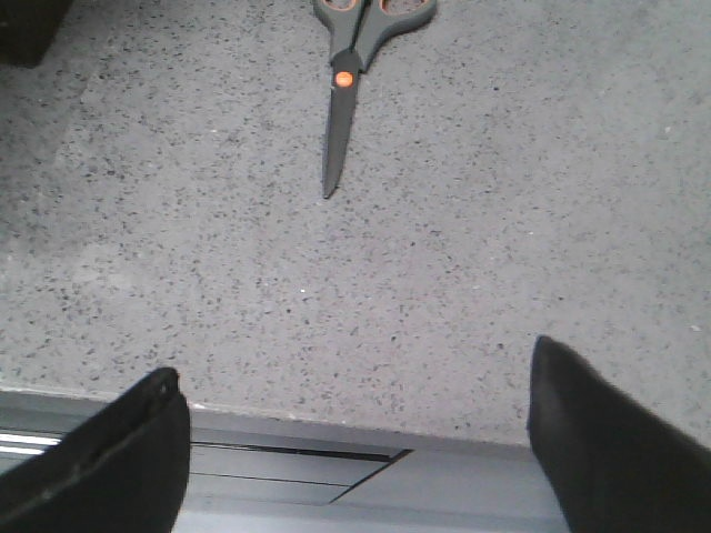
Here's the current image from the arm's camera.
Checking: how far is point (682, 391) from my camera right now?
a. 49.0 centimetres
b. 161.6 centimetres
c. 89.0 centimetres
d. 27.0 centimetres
d. 27.0 centimetres
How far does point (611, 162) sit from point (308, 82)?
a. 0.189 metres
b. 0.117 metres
a. 0.189 metres
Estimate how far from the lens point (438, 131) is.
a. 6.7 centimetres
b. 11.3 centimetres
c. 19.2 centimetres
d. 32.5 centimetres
d. 32.5 centimetres
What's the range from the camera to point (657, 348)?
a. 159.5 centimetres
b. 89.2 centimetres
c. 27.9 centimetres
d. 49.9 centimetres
c. 27.9 centimetres
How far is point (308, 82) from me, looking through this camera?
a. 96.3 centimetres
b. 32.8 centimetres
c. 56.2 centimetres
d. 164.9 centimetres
b. 32.8 centimetres
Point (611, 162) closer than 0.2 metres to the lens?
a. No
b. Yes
a. No
